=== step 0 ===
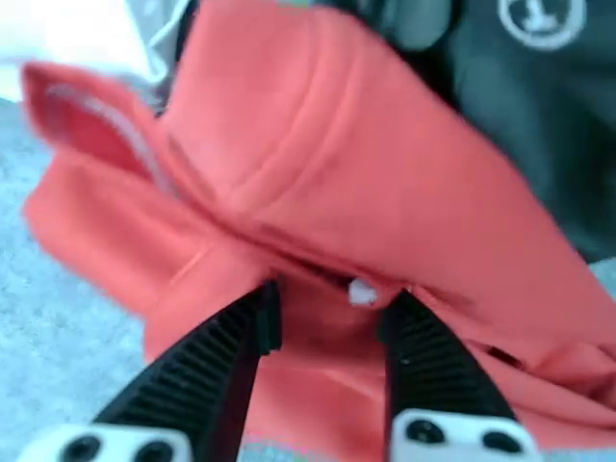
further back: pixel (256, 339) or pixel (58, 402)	pixel (58, 402)
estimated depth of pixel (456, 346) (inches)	4
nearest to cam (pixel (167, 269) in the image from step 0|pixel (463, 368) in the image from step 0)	pixel (463, 368) in the image from step 0
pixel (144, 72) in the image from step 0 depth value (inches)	5
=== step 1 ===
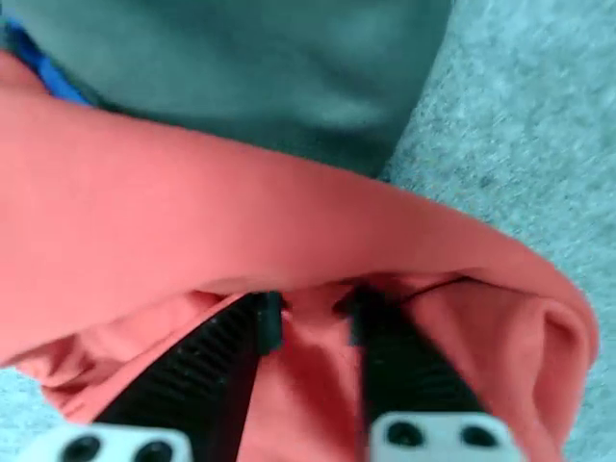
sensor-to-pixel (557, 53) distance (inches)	5
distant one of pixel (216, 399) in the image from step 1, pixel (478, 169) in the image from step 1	pixel (478, 169) in the image from step 1
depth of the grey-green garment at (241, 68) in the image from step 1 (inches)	5
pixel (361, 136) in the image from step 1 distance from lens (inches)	5
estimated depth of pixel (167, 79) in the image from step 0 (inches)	5
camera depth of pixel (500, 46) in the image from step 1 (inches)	5
